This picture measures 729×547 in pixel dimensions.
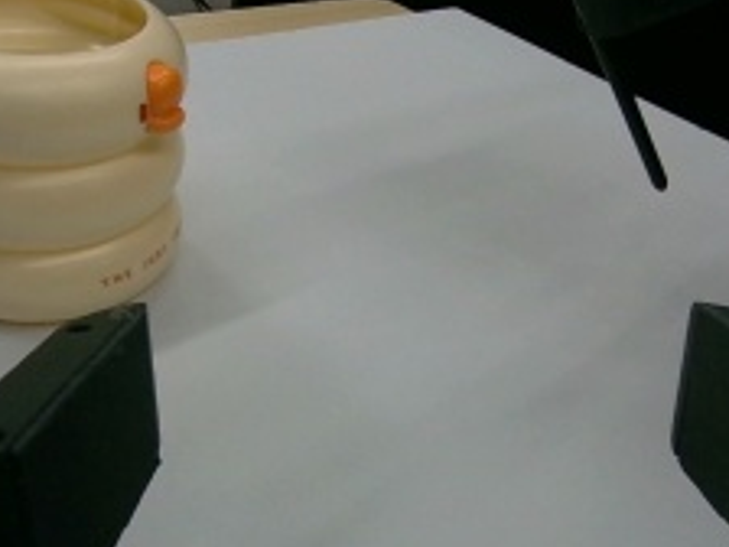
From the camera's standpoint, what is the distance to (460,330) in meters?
0.30

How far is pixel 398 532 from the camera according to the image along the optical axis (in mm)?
215

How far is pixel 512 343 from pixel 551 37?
0.90m

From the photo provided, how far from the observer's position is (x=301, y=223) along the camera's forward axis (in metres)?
0.34

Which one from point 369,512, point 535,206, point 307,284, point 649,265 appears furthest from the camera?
point 535,206

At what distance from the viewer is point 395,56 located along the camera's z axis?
1.746 feet

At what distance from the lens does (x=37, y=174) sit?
212 millimetres

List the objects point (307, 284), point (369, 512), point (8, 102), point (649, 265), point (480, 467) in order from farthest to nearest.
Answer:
point (649, 265) > point (307, 284) > point (480, 467) > point (369, 512) > point (8, 102)

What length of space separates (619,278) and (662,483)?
4.96 inches

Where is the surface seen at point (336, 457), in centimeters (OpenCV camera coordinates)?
(-0.9, 6.1, 23.2)

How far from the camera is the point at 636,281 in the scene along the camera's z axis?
0.35 meters

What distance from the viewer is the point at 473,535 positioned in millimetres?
219

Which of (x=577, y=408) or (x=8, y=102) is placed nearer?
(x=8, y=102)

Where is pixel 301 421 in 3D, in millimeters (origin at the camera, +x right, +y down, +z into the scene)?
(-22, 51, 242)

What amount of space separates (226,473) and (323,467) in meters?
0.03

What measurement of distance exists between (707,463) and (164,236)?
0.21 meters

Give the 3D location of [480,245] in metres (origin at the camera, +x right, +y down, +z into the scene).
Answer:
(0.057, -0.014, 0.352)

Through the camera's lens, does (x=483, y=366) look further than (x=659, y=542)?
Yes

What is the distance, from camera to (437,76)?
1.692 feet

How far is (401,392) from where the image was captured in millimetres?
263

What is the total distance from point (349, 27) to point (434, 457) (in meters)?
0.42

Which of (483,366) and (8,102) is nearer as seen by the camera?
(8,102)

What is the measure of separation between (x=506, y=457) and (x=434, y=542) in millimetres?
47
